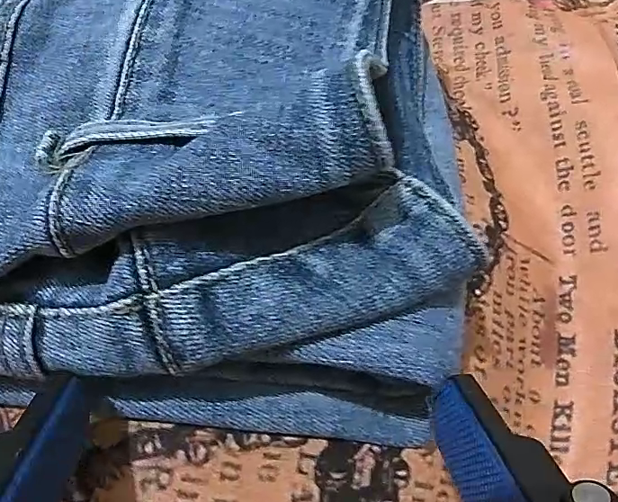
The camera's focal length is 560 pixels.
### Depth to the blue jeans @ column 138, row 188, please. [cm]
about 10.5 centimetres

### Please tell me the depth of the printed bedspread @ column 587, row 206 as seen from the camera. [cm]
about 20.7 centimetres

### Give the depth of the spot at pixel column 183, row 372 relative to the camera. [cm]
about 11.4 centimetres

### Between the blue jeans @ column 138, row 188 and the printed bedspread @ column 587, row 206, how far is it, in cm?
about 17.9 centimetres

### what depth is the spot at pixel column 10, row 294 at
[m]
about 0.112 metres

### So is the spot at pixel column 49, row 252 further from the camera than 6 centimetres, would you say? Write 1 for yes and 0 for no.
1

